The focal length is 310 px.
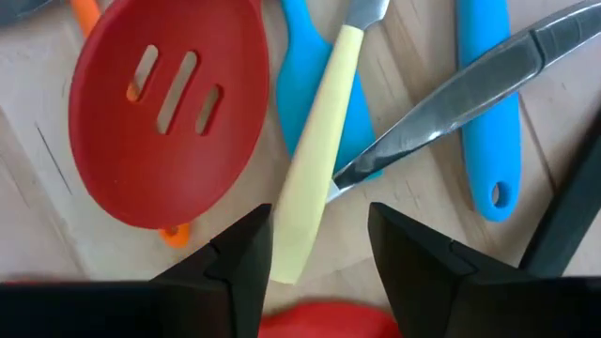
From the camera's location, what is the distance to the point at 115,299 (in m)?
0.034

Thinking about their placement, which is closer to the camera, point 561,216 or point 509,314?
point 509,314

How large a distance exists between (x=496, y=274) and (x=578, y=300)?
0.024m

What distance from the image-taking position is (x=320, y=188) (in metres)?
0.127

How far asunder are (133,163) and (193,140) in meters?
0.025

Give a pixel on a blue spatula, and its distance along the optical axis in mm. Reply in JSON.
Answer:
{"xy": [305, 104], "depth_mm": 142}

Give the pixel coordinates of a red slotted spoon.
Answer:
[164, 123]

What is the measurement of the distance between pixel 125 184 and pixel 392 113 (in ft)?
0.383

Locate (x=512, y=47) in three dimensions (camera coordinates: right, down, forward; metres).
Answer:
(0.087, -0.050, 0.124)

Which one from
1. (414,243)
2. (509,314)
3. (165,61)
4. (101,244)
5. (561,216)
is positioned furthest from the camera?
(101,244)

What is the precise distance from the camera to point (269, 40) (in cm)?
14.4

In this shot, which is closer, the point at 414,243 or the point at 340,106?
the point at 414,243

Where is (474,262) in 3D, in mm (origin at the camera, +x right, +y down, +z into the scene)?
(38, 20, 66)

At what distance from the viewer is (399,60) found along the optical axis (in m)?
0.143

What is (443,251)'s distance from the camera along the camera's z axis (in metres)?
0.071

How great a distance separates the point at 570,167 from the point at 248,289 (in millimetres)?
162

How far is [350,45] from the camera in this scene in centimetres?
12.9

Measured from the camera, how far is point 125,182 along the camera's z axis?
0.104 meters

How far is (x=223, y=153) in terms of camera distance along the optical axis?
5.12 inches
